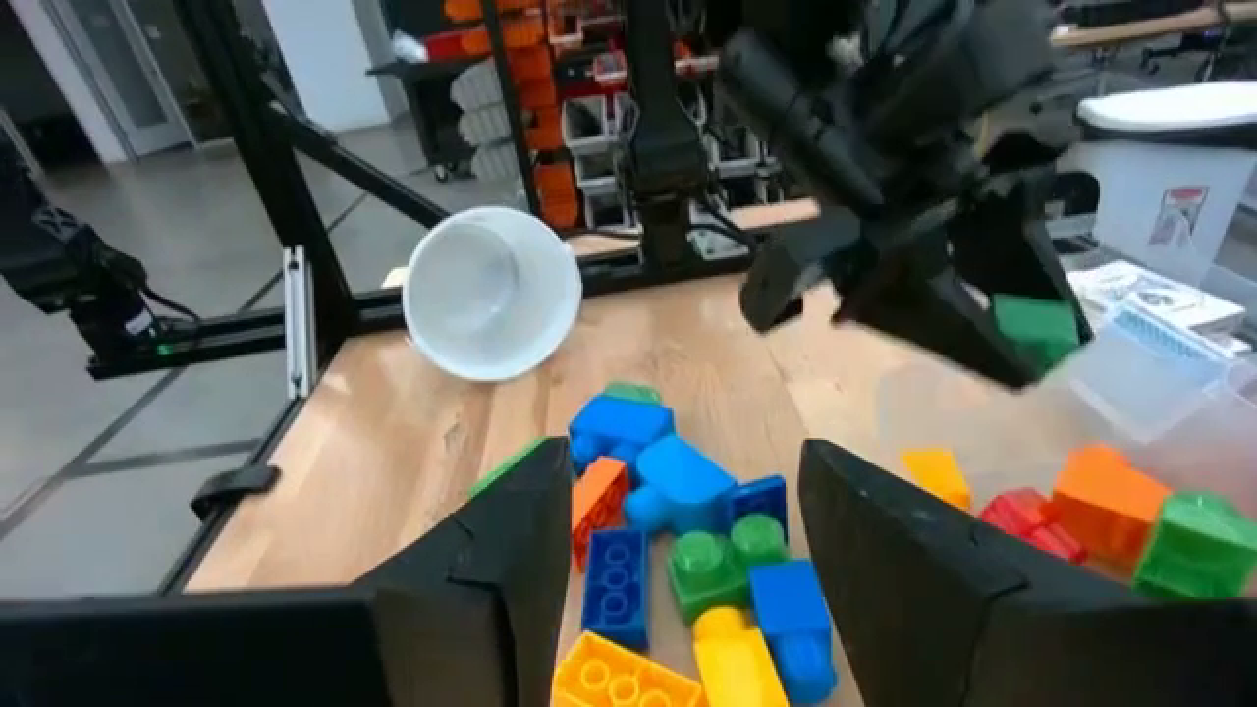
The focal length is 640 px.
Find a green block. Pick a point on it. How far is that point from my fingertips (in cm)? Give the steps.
Where the fingertips would meet: pixel (695, 464), depth ≈ 10.9 cm
Green block: pixel (1038, 323), depth ≈ 24.8 cm
Forward = object depth − fingertip depth = 24.8 − 10.9 = 13.9 cm
Right of the fingertips ≈ 14.9 cm
Down from the fingertips ≈ -3.1 cm
Straight-line distance = √(forward² + right² + down²) = √(13.9² + 14.9² + (-3.1)²) = 20.6 cm
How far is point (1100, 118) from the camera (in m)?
1.797
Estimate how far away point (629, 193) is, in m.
0.643
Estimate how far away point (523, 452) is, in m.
0.461
